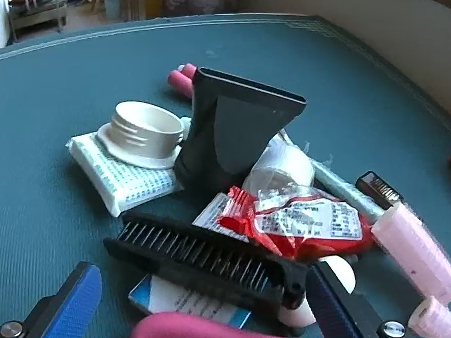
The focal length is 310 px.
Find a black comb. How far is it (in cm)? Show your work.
Pixel: (203, 261)
Endpoints: (196, 291), (216, 231)
Size in pixels = √((216 - 196)² + (291 - 231)²) = 63 px
Physical size ≈ 3.0 cm
Distance from the camera = focal length · physical size / size in pixels = 310 · 3.0 / 63 = 14.8 cm
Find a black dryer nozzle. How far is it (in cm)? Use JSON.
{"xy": [228, 128], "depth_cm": 16.9}
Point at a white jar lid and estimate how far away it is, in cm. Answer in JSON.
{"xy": [146, 128], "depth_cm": 19.1}
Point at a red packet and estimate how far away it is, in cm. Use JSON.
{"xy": [299, 225], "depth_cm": 14.0}
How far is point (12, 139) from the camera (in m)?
0.249
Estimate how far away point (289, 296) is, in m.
0.122
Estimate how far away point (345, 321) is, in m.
0.076
